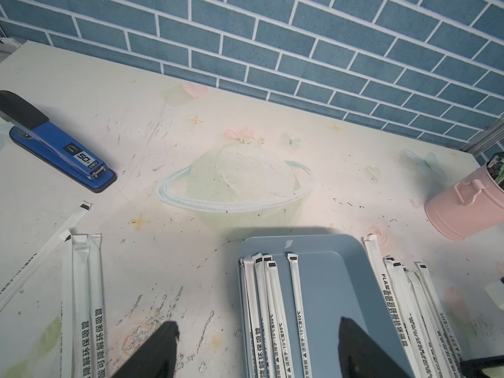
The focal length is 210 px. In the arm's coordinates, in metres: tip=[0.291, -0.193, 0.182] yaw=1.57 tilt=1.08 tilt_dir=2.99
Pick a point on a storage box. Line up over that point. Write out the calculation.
Storage box: pixel (330, 294)
Where the gripper would land: (213, 340)
Error right in the picture ≈ 0.155 m
Error up in the picture ≈ 0.052 m
Picture right, in the arm's axes = (cos(yaw), sin(yaw)) = (cos(1.57), sin(1.57)) = (0.001, 1.000)
Picture up, in the arm's axes = (-sin(yaw), cos(yaw)) = (-1.000, 0.001)
Move = error right · picture right + error up · picture up = 0.155 · (0.001, 1.000) + 0.052 · (-1.000, 0.001) = (-0.052, 0.155) m
New position = tip + move = (0.291, -0.193) + (-0.052, 0.155) = (0.239, -0.038) m
Distance to move = √((-0.052)² + 0.155²) = 0.163 m
Lined up to begin with (within 0.02 m)? 0.163 ≥ 0.02, so no
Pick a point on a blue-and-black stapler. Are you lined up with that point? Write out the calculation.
Blue-and-black stapler: pixel (53, 144)
Where the gripper would land: (213, 340)
Error right in the picture ≈ -0.221 m
Error up in the picture ≈ 0.190 m
Picture right, in the arm's axes = (cos(yaw), sin(yaw)) = (cos(1.57), sin(1.57)) = (0.001, 1.000)
Picture up, in the arm's axes = (-sin(yaw), cos(yaw)) = (-1.000, 0.001)
Move = error right · picture right + error up · picture up = -0.221 · (0.001, 1.000) + 0.190 · (-1.000, 0.001) = (-0.190, -0.221) m
New position = tip + move = (0.291, -0.193) + (-0.190, -0.221) = (0.101, -0.414) m
Distance to move = √((-0.190)² + (-0.221)²) = 0.291 m
Lined up (within 0.02 m)? 0.291 ≥ 0.02, so no
